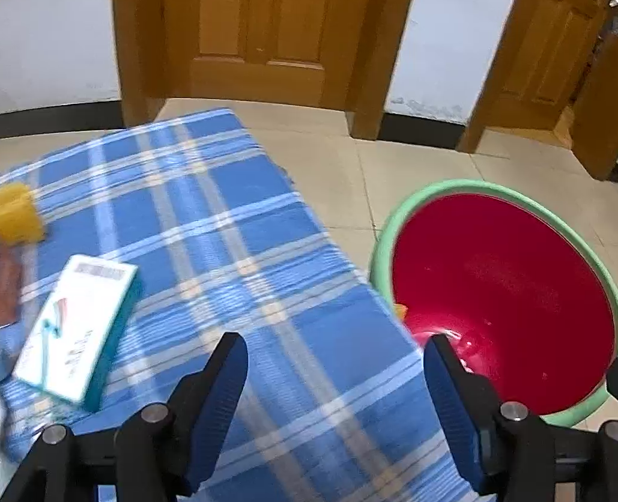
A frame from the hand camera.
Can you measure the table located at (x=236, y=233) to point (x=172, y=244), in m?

0.045 meters.

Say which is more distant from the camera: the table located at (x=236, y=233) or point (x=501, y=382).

Point (x=501, y=382).

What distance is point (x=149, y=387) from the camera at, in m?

0.173 meters.

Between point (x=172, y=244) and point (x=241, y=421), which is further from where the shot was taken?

Point (x=172, y=244).

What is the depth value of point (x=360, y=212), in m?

1.101 meters.

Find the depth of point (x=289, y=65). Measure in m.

1.336 meters.

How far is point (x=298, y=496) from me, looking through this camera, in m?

0.147 meters.

